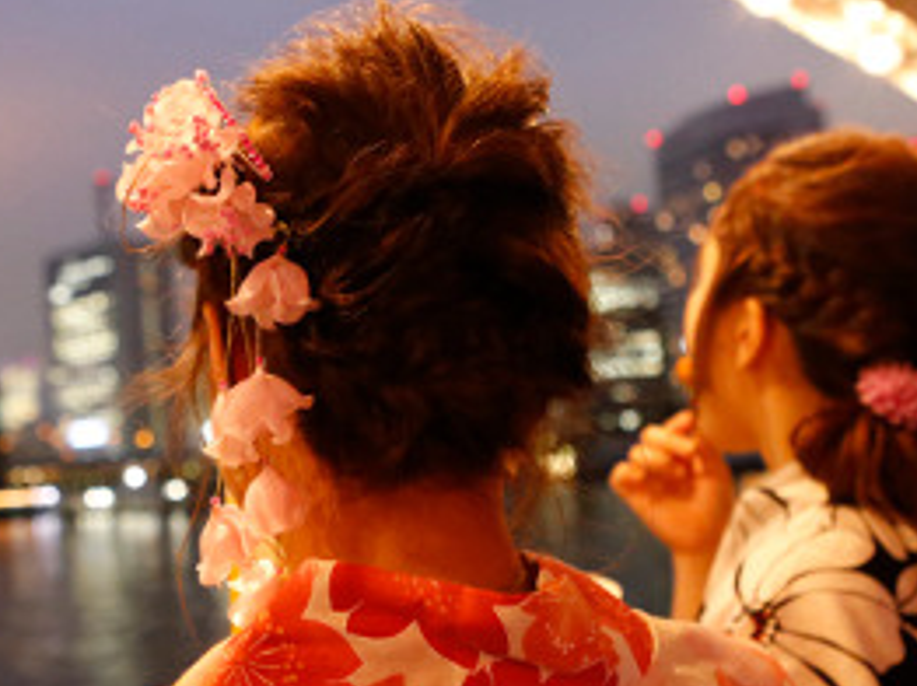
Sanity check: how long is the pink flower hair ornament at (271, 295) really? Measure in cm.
22.1 centimetres or so.
